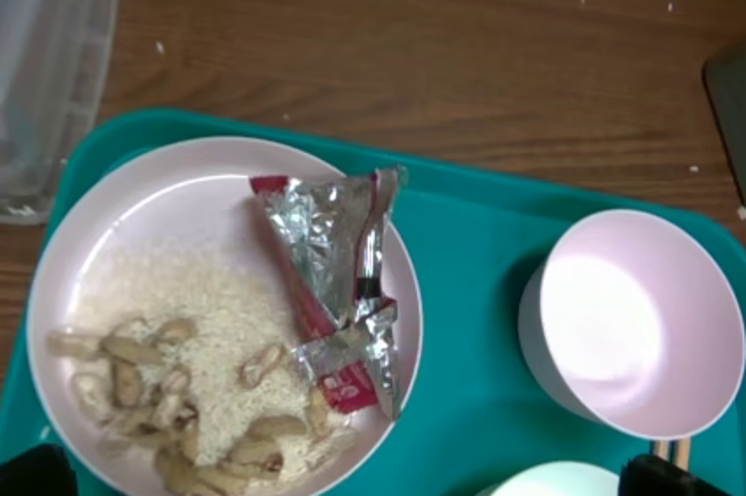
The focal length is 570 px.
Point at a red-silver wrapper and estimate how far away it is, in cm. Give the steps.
Position in the image: (329, 217)
Opposite edges: (326, 182), (326, 396)
Apparent span = 396 - 182 = 214 px
Physical span ~ 10.7 cm
Depth = focal length * physical span / apparent span = 570 * 10.7 / 214 = 28.5 cm
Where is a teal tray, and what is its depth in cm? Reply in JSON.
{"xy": [481, 220], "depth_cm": 34.2}
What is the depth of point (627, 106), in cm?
39.4
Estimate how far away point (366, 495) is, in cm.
28.4
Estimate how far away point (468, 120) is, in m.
0.363
